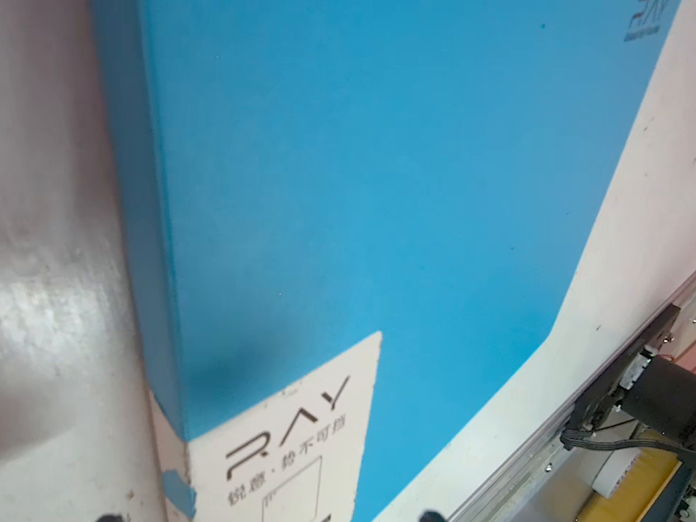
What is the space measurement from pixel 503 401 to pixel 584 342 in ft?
0.38

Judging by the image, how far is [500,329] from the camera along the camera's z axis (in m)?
0.21

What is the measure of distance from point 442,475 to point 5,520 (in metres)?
0.25

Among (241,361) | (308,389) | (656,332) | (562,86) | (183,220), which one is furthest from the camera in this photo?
(656,332)

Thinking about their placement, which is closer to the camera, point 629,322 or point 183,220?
point 183,220

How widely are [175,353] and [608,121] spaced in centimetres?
18.0

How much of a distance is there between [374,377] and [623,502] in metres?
0.93

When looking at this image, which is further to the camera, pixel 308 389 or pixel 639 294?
pixel 639 294

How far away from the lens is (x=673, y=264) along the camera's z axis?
497 millimetres

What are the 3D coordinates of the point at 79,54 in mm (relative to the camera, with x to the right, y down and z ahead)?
(-41, -30, 68)

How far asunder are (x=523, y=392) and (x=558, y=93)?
228mm

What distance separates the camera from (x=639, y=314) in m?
0.49

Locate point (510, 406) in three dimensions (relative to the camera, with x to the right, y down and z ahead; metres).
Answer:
(0.101, 0.088, 0.331)

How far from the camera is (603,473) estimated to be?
83.8 cm

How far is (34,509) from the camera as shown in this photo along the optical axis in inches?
3.78

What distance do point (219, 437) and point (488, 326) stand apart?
12.5cm

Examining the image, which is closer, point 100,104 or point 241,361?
point 100,104

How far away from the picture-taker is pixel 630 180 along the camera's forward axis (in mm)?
294

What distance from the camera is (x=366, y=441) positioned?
156 mm

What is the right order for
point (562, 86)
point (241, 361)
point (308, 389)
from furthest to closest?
point (562, 86), point (308, 389), point (241, 361)

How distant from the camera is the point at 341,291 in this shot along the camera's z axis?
4.31 inches

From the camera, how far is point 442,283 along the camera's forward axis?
148mm

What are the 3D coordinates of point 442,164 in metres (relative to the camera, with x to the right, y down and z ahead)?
(0.021, -0.021, 0.119)
